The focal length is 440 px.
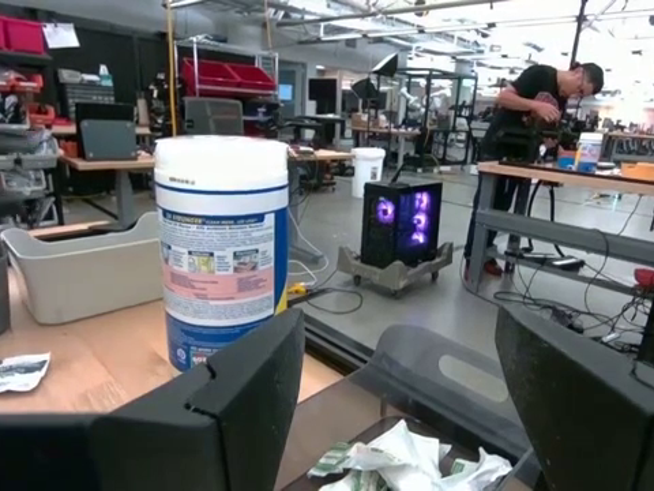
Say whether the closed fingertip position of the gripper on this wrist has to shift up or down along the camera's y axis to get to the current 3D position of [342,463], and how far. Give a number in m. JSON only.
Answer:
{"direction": "down", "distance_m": 0.129}

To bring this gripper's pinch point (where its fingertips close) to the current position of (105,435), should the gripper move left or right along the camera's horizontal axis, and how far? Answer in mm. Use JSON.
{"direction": "left", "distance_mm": 36}

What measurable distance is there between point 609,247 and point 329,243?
2031 millimetres

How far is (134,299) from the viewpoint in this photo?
556mm

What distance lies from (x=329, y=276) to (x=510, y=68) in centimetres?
357.4

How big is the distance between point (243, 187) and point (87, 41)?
15.678 ft

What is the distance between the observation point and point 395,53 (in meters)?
4.731

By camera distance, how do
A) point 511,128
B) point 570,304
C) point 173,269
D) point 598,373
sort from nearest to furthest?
1. point 598,373
2. point 173,269
3. point 511,128
4. point 570,304

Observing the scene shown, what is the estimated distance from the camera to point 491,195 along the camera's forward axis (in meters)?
2.398

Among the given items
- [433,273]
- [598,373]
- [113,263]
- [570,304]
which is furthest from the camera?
[433,273]

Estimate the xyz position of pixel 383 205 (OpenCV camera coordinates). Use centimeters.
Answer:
(32.8, -23.0, 255.1)

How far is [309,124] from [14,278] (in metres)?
4.345

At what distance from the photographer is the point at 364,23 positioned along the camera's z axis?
196.37 inches

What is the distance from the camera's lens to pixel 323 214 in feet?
14.250

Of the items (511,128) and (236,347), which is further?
(511,128)

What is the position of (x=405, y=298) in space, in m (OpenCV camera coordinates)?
(0.473, 0.315, 2.654)

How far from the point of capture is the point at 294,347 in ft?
0.312

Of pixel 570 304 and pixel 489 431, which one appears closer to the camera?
pixel 489 431

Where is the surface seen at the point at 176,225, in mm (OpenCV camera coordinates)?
(-116, -15, 354)

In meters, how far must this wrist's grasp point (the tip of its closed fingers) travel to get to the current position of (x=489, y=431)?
0.268

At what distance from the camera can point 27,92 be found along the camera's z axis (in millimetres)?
2303

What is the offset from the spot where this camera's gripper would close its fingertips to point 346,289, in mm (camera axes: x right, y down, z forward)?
(108, 254, 2642)

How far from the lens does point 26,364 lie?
42.7 centimetres

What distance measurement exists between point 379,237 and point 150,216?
6.699 feet

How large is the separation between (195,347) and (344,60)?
5200 mm

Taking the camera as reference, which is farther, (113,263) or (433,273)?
(433,273)

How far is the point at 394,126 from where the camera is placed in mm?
4821
